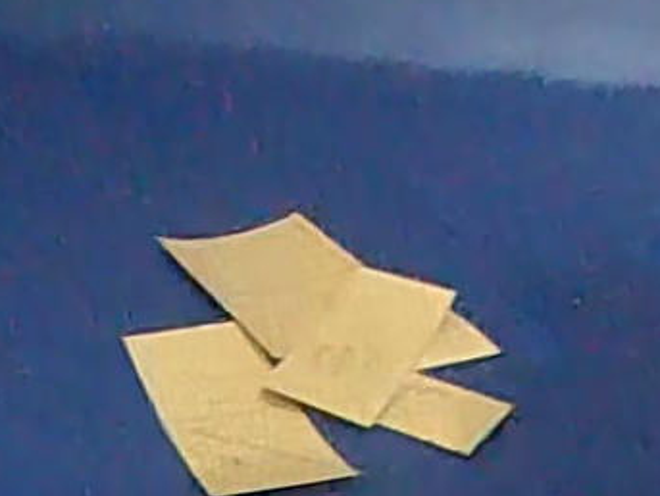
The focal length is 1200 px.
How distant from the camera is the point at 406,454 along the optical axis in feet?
2.238

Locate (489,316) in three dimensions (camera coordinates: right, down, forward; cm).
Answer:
(10.4, 4.6, 80.6)

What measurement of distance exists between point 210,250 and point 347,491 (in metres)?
0.270

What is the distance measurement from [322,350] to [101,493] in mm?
204

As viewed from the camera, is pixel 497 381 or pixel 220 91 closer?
pixel 220 91

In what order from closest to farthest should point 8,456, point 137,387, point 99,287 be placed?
point 8,456
point 137,387
point 99,287

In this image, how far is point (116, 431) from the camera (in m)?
0.651

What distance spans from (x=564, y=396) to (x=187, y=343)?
0.758 feet

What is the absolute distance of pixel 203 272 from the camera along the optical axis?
2.740 ft

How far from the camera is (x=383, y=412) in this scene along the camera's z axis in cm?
71.8

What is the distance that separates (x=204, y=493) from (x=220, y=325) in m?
0.175

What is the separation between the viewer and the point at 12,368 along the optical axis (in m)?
0.675

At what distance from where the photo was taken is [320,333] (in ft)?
2.544

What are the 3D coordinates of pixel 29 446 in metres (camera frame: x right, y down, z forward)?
(-0.156, 0.104, 0.611)

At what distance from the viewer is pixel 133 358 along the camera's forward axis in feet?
2.361

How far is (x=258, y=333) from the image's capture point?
768 mm

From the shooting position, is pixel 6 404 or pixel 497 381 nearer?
pixel 6 404

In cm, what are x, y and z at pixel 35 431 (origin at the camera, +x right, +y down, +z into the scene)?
(-15.6, 9.8, 62.5)

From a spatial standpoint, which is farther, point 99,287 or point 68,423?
point 99,287

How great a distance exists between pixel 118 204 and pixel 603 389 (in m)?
0.318

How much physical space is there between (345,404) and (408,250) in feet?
0.432

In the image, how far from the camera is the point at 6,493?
0.582 meters

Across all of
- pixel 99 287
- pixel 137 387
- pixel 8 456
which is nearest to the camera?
pixel 8 456
